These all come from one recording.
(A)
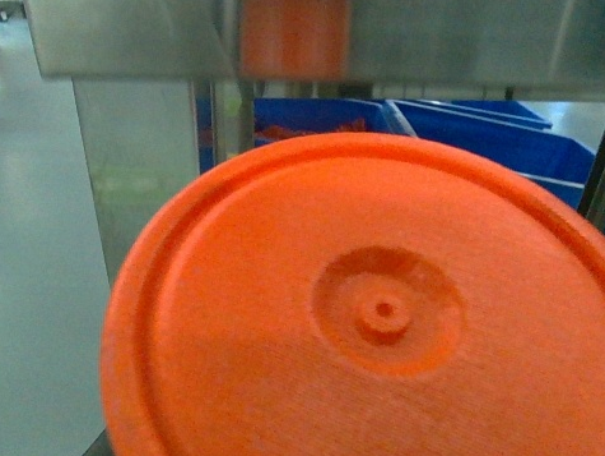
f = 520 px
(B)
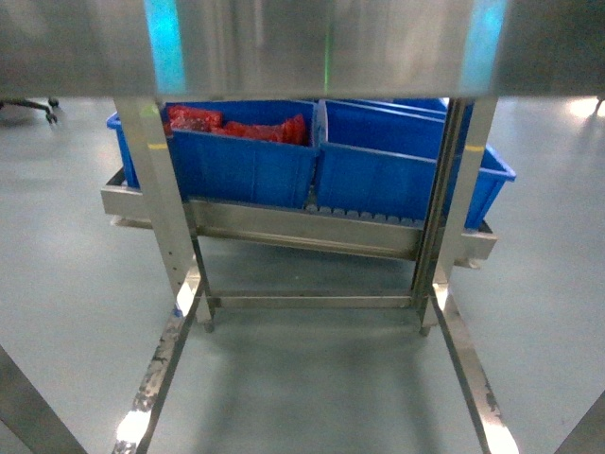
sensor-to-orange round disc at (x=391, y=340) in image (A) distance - 7.3 centimetres.
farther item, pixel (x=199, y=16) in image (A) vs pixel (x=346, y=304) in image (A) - Pixel (x=199, y=16) in image (A).
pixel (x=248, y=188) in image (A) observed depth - 7.0 centimetres.
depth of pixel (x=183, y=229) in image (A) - 6.9 centimetres.
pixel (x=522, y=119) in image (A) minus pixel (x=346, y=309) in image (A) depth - 123.8 centimetres.
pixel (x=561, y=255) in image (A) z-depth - 7.1 centimetres.
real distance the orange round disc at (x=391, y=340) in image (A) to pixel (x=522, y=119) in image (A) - 137.9 centimetres.
